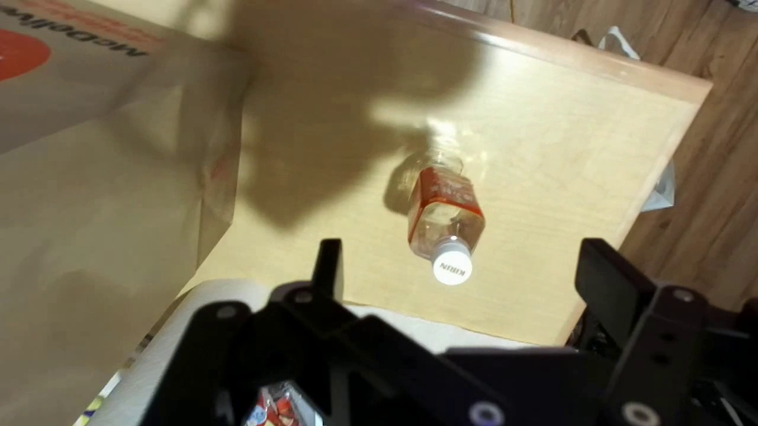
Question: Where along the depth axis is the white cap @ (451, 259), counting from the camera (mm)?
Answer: Approx. 333 millimeters.

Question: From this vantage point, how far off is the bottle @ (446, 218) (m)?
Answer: Approx. 0.374 meters.

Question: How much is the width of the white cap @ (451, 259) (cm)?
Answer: Approx. 2.9 centimeters.

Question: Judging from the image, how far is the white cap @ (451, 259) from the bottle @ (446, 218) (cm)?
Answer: Approx. 5.2 centimeters.

